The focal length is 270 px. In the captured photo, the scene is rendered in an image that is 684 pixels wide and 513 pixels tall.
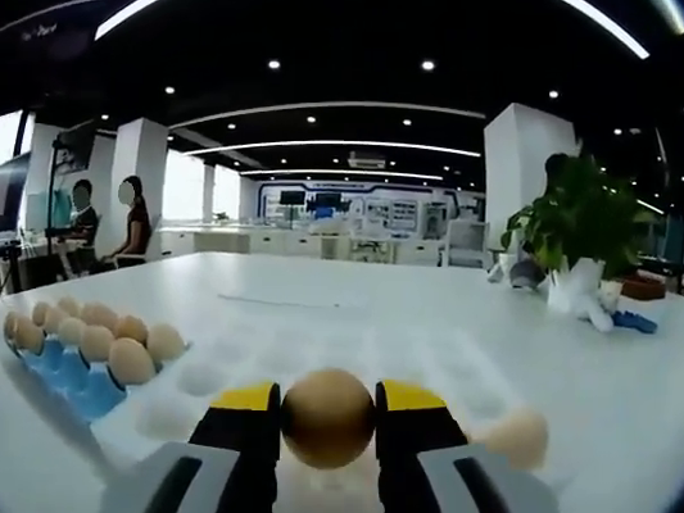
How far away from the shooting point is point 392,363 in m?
0.24

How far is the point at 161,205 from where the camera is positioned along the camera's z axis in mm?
4179

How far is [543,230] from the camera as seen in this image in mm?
456

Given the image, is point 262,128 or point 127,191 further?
point 262,128

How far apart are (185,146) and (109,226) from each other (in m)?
2.56

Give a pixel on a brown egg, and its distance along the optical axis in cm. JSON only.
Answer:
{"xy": [327, 420], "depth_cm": 8.9}

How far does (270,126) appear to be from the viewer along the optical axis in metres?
4.82

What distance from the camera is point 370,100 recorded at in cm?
361.0

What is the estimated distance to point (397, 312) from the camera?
1.621ft

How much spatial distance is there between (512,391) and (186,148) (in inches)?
256.89

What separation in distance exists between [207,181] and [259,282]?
19.345 ft

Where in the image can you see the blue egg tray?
(77, 373)

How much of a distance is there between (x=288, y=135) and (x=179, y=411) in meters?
5.90

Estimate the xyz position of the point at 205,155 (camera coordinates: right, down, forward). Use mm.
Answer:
(-3127, -2352, 5415)

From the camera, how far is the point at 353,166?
587.4 centimetres

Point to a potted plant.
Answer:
(575,227)

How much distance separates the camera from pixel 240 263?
0.89 m

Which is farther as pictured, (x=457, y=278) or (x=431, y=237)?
(x=431, y=237)

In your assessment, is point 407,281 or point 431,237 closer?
point 407,281

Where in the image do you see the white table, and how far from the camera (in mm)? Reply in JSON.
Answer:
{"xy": [426, 323], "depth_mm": 434}

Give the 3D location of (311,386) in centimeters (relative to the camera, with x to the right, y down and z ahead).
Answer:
(-1.2, 5.3, 10.0)
